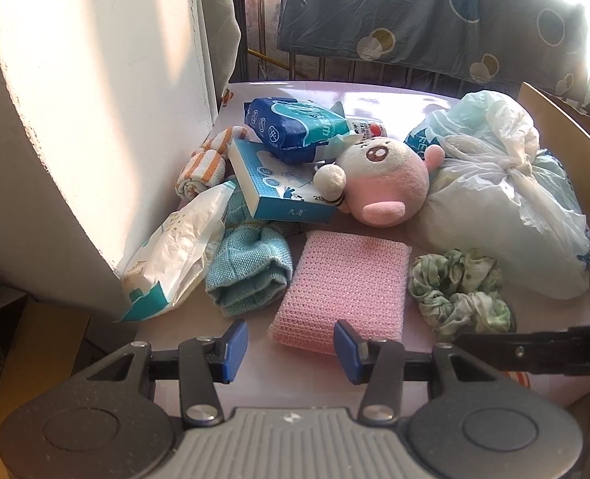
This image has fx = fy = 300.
camera depth of the point at (168, 43): 9.2 in.
range to the point at (506, 316): 6.4 in.
the point at (492, 311) z-depth: 6.5 in.
the point at (128, 93) observed depth: 7.6 in.
the point at (97, 287) depth (from camera): 8.8 in.
the point at (371, 84) depth: 55.6 in.
the point at (463, 257) depth: 7.7 in.
